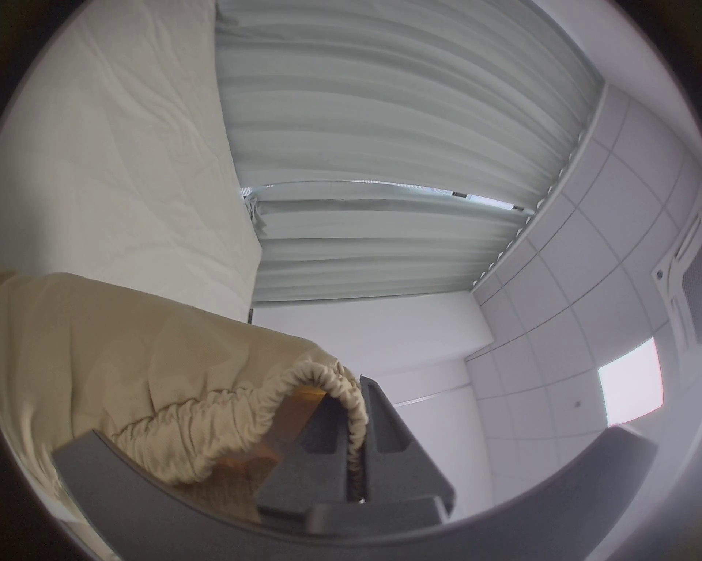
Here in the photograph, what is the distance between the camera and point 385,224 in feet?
4.427

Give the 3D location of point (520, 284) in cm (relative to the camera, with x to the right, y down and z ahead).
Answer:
(189.6, 3.7, 167.6)

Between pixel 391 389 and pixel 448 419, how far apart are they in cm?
97.1

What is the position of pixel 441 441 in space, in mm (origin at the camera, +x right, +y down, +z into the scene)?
(1220, 2147, 1906)

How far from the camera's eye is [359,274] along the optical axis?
1788mm

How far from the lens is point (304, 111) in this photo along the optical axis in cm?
72.6

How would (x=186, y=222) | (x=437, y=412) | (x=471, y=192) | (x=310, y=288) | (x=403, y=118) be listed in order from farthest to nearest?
(x=437, y=412) → (x=310, y=288) → (x=471, y=192) → (x=403, y=118) → (x=186, y=222)

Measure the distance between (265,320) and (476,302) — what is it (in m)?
2.751

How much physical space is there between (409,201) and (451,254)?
2.731 ft

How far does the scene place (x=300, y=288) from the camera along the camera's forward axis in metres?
1.831

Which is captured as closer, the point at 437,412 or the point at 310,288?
the point at 310,288

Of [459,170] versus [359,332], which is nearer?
[459,170]

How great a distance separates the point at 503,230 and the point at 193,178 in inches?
92.35

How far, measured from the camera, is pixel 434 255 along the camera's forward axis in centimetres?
172.0

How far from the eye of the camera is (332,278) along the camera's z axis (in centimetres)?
178.7

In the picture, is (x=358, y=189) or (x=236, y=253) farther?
(x=358, y=189)

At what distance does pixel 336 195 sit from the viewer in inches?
44.91

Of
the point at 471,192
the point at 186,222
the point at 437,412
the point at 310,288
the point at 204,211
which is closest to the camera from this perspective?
the point at 186,222

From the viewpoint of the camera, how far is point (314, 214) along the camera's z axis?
47.67 inches

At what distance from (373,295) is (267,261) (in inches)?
46.30

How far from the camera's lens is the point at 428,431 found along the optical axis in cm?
197.3

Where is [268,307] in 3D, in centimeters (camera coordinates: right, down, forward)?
(-90.6, 29.6, 199.2)

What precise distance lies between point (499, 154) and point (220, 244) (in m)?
1.778
